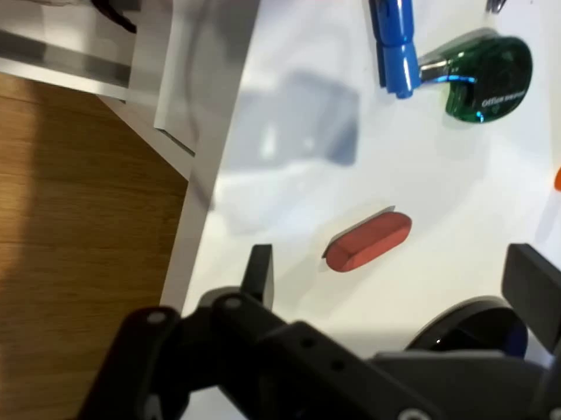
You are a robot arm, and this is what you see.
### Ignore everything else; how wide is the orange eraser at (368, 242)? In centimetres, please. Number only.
2.4

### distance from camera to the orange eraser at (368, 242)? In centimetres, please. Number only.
25.6

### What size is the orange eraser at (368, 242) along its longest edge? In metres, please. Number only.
0.062

